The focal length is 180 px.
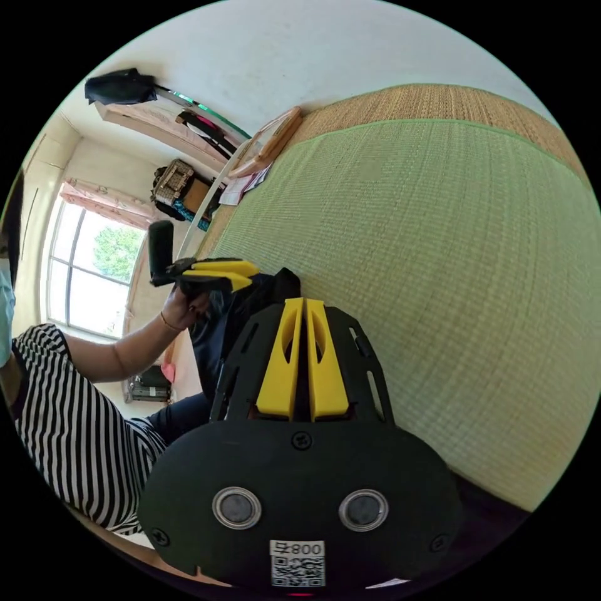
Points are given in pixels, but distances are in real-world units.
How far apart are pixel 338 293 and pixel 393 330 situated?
100mm

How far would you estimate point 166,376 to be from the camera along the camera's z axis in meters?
2.830

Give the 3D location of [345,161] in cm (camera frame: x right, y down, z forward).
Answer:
(9.7, -32.7, 31.0)

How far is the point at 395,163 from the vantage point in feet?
0.753

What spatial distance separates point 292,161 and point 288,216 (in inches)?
10.57

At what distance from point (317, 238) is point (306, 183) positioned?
7.75 inches

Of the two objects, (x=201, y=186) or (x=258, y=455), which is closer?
(x=258, y=455)

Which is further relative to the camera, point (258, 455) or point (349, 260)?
point (349, 260)

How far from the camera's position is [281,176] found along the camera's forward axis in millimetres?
487

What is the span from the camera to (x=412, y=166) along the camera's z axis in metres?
0.208

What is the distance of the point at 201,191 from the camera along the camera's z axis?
6.214 ft

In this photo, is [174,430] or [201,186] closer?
[174,430]

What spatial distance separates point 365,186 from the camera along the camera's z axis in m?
0.268

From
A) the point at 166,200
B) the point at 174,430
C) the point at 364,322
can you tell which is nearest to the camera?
the point at 364,322

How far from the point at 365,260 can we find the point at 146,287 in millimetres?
3706

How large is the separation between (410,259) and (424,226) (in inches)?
2.16

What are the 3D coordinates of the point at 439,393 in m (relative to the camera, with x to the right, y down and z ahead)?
(0.150, 0.094, 0.146)

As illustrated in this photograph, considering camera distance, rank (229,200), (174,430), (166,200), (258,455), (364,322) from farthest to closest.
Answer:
(166,200) > (229,200) > (174,430) > (364,322) > (258,455)

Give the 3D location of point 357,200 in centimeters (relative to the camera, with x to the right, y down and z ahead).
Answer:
(9.8, -19.1, 27.4)

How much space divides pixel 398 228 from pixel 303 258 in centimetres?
17.9

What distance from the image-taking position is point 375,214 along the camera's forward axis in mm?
247

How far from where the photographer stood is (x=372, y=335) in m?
0.215

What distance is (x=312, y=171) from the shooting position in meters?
0.382
